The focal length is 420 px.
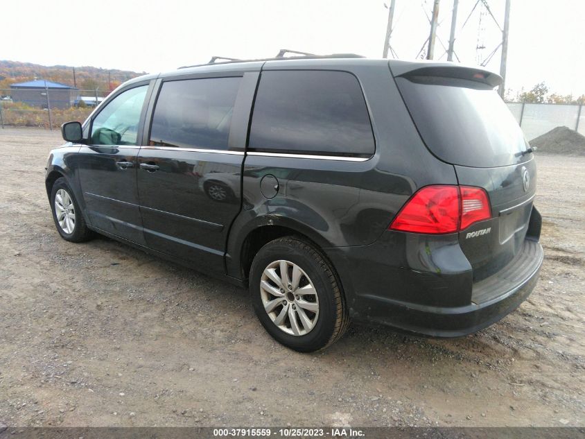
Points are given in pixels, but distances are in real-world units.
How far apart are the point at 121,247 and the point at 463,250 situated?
3.89 meters

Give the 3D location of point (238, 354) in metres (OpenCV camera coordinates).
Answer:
(-0.37, 0.91, 2.88)

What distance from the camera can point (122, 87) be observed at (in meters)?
4.16

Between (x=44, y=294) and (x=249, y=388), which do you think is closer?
(x=249, y=388)

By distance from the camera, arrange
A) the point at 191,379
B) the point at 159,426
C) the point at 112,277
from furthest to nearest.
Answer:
the point at 112,277
the point at 191,379
the point at 159,426

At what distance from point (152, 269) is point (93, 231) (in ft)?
3.76

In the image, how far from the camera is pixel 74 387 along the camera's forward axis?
2.48 meters

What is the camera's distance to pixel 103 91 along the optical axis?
2974 centimetres

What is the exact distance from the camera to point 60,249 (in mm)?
4752

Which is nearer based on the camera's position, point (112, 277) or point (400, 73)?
point (400, 73)

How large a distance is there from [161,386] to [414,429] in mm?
1456

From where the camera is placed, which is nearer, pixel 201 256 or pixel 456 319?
pixel 456 319

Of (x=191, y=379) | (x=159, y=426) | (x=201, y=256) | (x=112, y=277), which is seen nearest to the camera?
(x=159, y=426)

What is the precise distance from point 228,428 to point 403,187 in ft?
5.12

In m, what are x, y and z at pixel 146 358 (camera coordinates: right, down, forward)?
(-0.97, 0.92, 2.80)

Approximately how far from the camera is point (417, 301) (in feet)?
7.47

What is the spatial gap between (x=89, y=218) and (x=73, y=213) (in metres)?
0.43

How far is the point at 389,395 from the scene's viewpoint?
248cm

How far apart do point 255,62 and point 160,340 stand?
211 cm

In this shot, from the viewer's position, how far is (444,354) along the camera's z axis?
2.90 metres

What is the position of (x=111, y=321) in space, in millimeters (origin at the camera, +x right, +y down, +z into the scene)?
(-1388, 783, 3257)

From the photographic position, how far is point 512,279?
2.63 metres

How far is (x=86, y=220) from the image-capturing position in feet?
15.2
